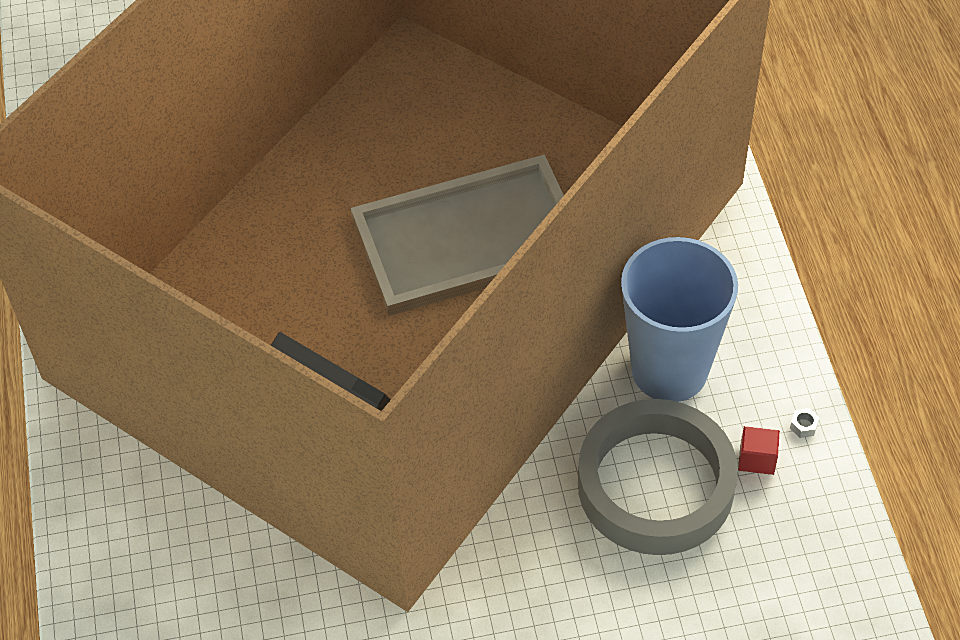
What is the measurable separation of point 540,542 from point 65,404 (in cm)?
32.6

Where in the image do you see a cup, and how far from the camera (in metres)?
(676, 299), 1.162 metres

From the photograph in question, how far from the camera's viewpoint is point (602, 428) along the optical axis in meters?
1.130

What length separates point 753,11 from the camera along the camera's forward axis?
1103 mm

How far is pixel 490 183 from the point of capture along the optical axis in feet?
4.151

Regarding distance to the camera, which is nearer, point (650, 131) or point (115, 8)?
point (650, 131)

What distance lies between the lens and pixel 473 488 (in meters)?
1.081

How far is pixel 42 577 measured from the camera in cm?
110.7

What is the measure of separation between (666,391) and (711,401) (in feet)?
0.110

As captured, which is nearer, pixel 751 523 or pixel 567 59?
pixel 751 523

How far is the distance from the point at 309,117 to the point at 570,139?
19.1 centimetres

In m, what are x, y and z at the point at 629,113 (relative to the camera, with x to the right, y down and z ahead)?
(0.106, -0.147, 1.283)

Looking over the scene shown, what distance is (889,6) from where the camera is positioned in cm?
228.8

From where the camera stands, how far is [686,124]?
109.6 cm

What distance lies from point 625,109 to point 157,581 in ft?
1.535

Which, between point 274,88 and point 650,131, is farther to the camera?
point 274,88

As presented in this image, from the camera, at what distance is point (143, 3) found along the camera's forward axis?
1.080m

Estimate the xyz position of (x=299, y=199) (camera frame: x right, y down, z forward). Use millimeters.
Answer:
(-127, -85, 1267)
